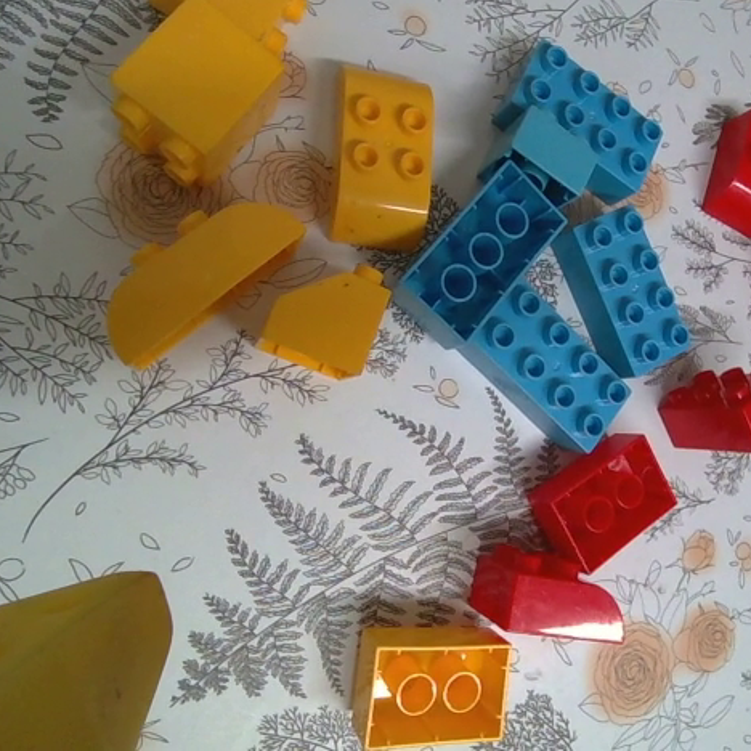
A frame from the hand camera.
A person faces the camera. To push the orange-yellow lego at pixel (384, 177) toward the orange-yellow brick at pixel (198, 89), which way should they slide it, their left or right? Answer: Right
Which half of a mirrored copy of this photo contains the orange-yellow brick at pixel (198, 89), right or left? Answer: Right
